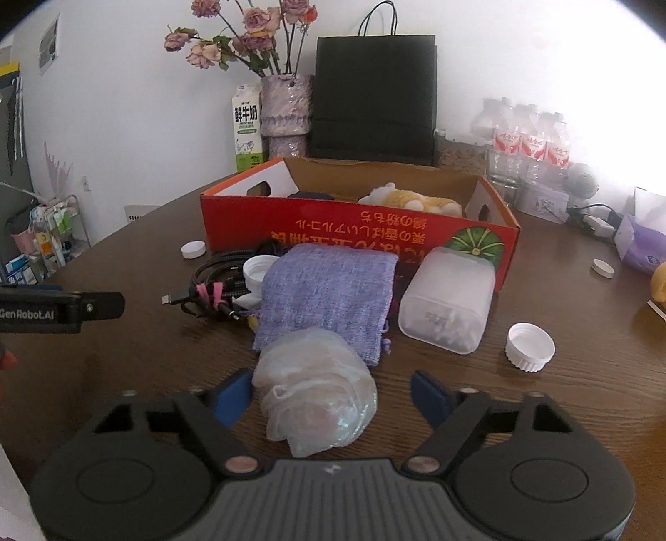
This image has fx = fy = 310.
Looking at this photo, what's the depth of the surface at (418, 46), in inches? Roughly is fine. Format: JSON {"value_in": 16}
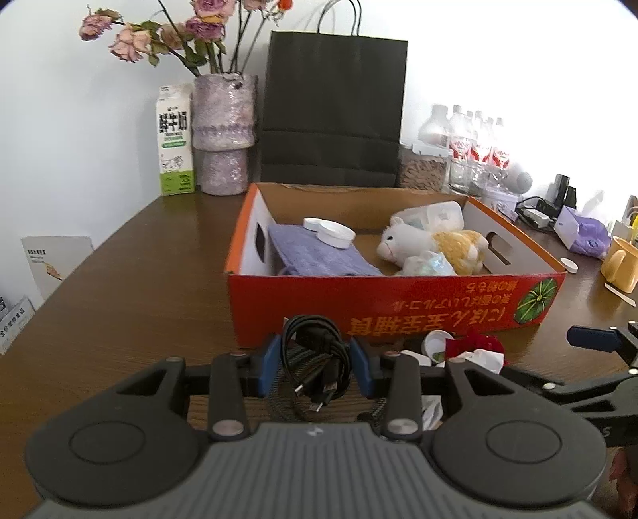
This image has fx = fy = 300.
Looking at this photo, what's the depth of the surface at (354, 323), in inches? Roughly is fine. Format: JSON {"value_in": 9}
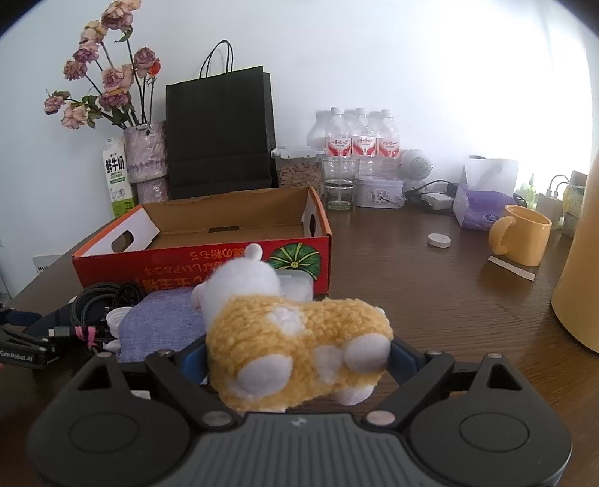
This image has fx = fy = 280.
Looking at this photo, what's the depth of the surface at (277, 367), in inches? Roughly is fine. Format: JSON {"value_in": 4}
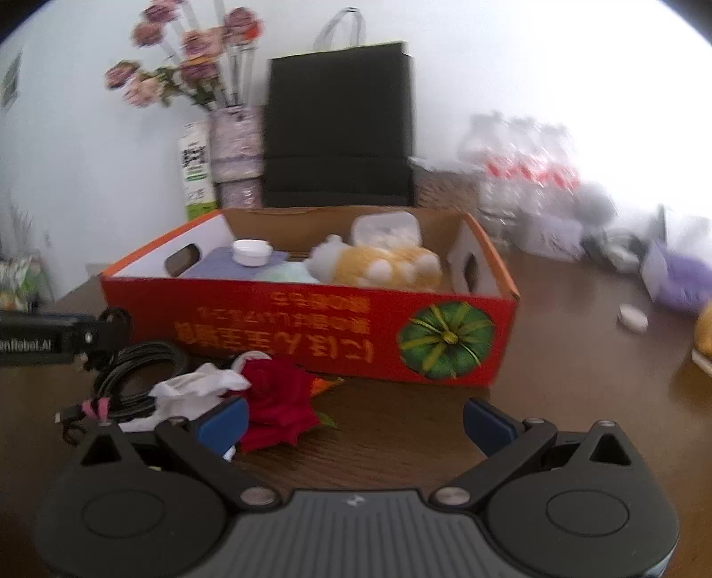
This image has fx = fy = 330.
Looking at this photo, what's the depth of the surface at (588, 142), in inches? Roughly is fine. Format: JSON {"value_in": 17}
